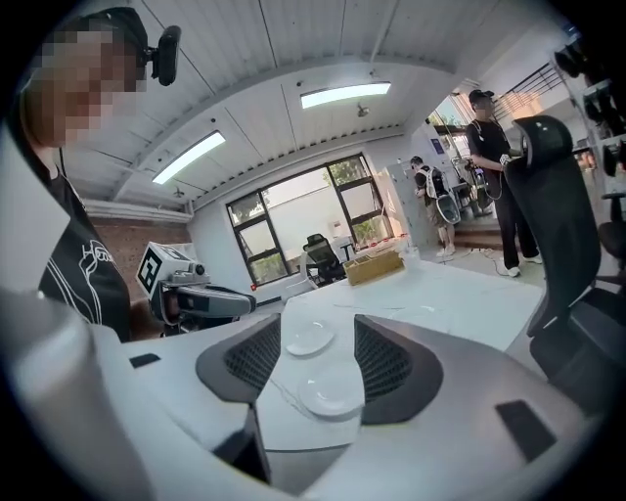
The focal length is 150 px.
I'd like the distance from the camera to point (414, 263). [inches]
about 20.6 inches
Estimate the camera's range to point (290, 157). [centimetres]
about 287.6 centimetres
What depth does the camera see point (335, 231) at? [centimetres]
about 285.2 centimetres
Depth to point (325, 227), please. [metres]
about 3.327 metres
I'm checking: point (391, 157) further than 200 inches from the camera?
nope
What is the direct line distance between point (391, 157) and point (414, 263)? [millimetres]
about 3531 millimetres
